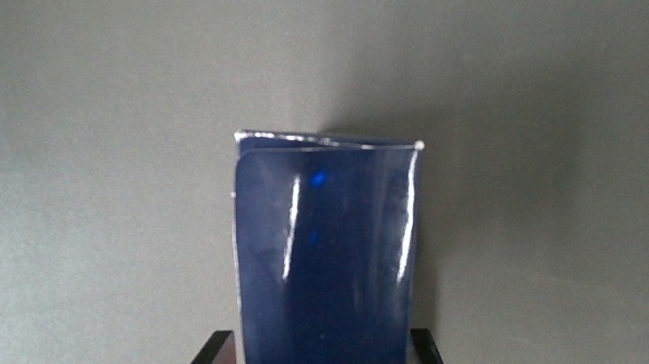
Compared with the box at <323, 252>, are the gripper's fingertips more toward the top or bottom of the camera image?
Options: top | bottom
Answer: bottom
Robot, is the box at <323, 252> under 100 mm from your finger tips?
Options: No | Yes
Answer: Yes
